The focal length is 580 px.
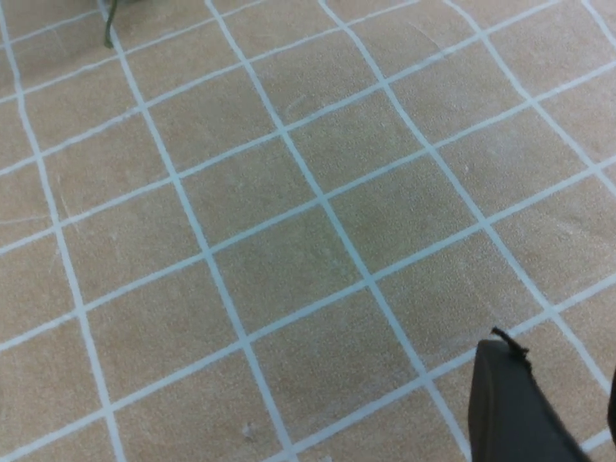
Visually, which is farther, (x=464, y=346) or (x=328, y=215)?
(x=328, y=215)

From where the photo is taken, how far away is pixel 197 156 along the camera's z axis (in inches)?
9.87

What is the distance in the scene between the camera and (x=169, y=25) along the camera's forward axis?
0.974ft

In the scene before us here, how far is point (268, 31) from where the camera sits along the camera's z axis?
11.32 inches

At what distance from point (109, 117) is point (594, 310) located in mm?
216

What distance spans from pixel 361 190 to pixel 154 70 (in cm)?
12.2

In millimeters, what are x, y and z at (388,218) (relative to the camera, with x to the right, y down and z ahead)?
(31, -5, 224)

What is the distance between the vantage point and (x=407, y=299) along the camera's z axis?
20.5cm

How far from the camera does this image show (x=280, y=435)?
0.186 metres

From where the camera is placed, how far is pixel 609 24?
0.266 m

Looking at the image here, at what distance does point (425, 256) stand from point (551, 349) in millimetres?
53

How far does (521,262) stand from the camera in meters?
0.207

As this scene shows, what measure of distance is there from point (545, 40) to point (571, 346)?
5.89 inches

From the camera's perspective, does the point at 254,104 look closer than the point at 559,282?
No

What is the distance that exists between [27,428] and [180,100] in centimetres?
14.9

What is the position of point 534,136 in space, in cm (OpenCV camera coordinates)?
(9.4, -3.9, 23.6)

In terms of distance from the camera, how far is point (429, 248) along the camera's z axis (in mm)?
215

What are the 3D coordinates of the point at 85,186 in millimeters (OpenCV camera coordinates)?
(-93, -19, 249)

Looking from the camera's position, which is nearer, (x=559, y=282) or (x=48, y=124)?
(x=559, y=282)

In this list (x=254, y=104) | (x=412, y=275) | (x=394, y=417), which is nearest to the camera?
(x=394, y=417)

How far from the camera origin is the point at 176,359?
20.3 centimetres

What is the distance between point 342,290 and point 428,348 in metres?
0.037

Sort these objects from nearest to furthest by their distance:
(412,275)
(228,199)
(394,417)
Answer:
1. (394,417)
2. (412,275)
3. (228,199)
